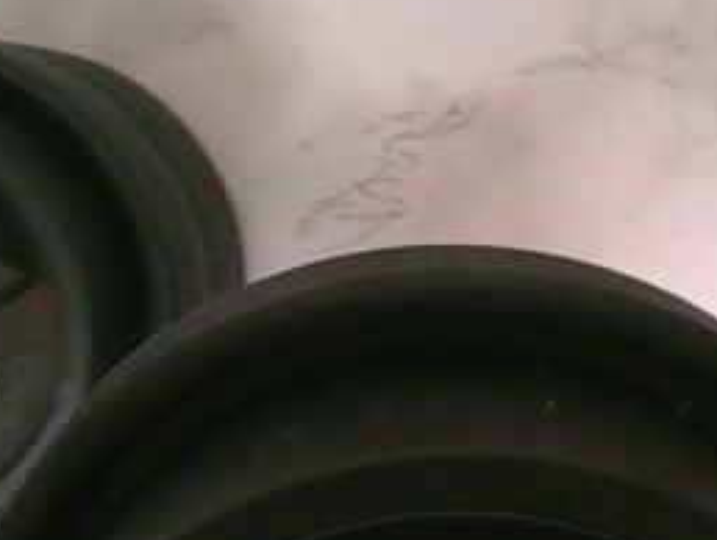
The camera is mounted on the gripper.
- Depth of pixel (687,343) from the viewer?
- Estimated at 3.3 in.
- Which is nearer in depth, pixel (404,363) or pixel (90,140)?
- Looks like pixel (404,363).
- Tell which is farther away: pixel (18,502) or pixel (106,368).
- The farther one is pixel (106,368).
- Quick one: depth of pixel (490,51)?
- The camera is 8.7 in from pixel (490,51).
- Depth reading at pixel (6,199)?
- Around 6.6 in.
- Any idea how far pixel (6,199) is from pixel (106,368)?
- Approximately 1.1 in.
